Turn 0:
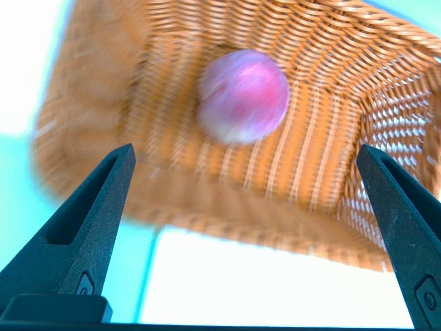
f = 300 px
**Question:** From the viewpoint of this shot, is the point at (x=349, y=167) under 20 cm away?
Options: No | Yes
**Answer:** No

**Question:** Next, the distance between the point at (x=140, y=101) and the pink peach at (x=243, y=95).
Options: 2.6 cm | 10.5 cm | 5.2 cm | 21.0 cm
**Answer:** 10.5 cm

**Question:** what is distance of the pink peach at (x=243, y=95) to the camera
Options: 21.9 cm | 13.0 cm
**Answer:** 21.9 cm

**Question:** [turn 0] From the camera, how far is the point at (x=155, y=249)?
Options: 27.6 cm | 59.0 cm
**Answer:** 27.6 cm

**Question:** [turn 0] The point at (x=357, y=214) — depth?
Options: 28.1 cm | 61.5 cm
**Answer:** 28.1 cm

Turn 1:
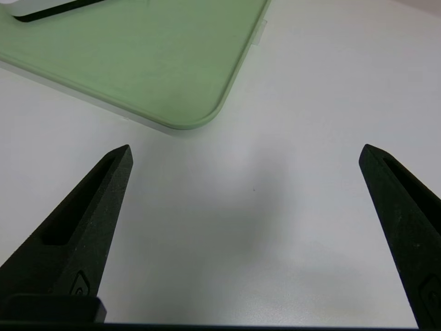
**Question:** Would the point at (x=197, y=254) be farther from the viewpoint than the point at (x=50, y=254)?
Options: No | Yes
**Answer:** Yes

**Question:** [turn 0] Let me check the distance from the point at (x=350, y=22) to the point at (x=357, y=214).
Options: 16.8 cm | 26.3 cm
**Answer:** 16.8 cm

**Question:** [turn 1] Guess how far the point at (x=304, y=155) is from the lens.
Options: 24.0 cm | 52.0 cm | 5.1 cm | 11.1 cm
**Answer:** 24.0 cm

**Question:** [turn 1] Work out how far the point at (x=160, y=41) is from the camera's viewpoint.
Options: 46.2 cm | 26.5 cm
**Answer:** 26.5 cm

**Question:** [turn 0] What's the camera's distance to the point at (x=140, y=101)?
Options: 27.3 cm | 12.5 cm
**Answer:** 27.3 cm

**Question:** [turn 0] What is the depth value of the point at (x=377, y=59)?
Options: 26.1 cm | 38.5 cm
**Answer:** 26.1 cm

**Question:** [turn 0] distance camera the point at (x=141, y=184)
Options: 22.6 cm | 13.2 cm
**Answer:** 22.6 cm

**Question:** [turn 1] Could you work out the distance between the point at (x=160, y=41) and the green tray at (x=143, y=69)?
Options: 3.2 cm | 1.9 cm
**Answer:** 3.2 cm

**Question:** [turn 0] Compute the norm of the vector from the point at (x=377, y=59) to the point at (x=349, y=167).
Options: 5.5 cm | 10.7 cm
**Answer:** 10.7 cm

